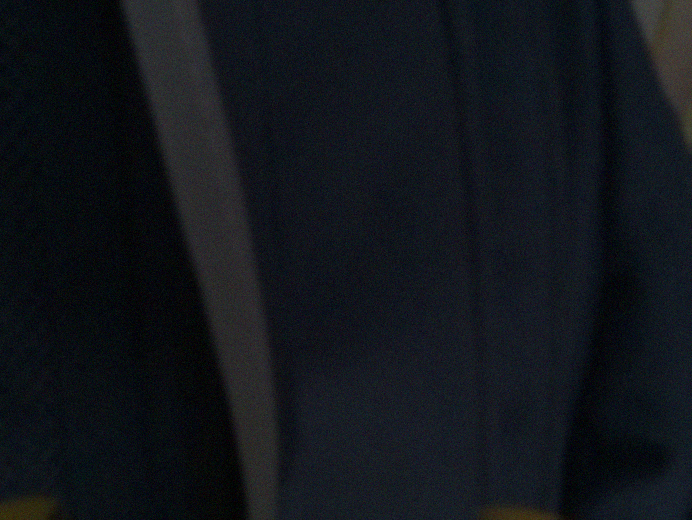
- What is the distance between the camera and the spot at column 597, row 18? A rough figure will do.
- 152 mm
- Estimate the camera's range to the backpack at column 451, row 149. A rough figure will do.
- 126 mm
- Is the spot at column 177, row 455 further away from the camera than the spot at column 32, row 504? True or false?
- true
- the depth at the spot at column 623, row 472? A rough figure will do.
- 171 mm
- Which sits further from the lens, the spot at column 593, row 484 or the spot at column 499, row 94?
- the spot at column 593, row 484
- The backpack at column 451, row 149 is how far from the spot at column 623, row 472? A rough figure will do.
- 83 mm
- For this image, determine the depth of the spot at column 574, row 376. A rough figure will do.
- 170 mm
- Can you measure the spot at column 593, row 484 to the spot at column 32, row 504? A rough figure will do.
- 122 mm
